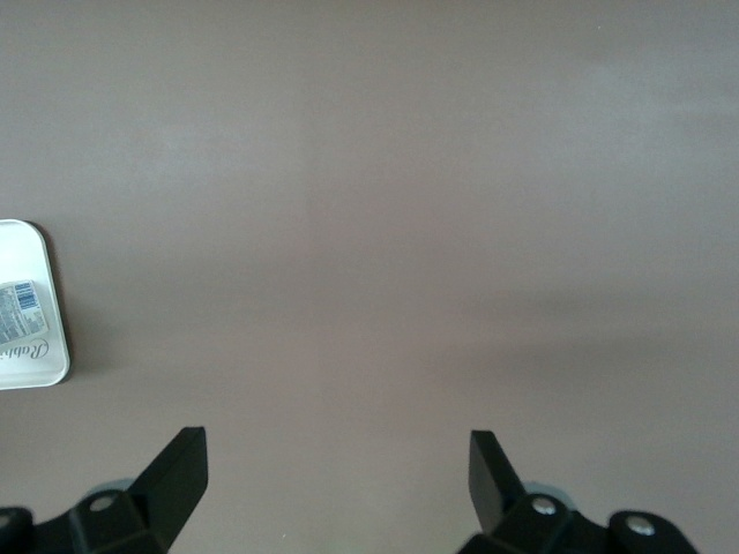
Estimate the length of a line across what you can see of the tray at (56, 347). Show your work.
Real size ~ 21.6 cm
Edge pixels: (35, 226), (35, 387)
Size in pixels = 387 - 226 = 161 px
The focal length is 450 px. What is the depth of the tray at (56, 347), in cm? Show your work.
Distance = focal length * real size / size in pixels = 450 * 21.6 / 161 = 60.4 cm
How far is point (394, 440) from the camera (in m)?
0.62
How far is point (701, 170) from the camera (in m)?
0.55
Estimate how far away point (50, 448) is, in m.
0.62
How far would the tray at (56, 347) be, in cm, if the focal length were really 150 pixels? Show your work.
Distance = focal length * real size / size in pixels = 150 * 21.6 / 161 = 20.1 cm
